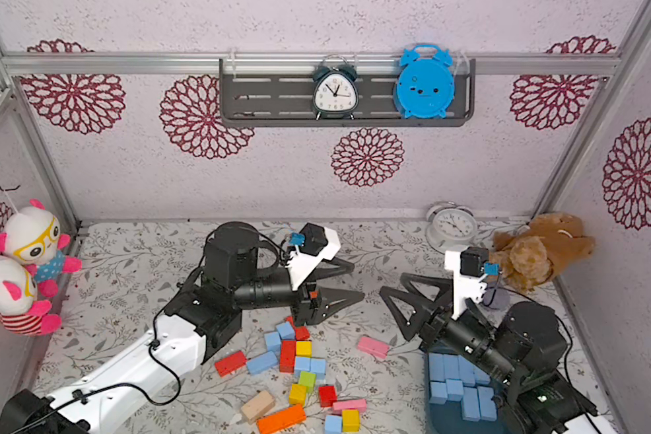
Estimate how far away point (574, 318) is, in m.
1.120
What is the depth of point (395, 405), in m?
0.936
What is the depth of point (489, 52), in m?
0.947
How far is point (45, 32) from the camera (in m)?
0.914
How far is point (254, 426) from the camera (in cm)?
90.1
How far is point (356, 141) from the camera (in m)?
1.120
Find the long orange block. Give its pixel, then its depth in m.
(277, 422), 0.907 m
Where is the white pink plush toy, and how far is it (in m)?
(6, 287), 0.841 m
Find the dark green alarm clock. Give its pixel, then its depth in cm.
(335, 93), 92.0 cm
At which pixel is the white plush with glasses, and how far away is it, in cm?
(33, 235), 95.3 cm
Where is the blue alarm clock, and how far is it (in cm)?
(424, 88), 91.7 cm
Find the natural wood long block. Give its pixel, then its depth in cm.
(258, 406), 90.6 cm
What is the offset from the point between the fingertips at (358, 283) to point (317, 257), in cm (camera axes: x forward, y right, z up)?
-8.6, -6.5, 3.5
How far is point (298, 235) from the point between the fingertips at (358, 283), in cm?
14.8
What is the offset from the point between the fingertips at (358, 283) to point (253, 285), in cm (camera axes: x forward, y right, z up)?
-5.6, -14.8, -0.1
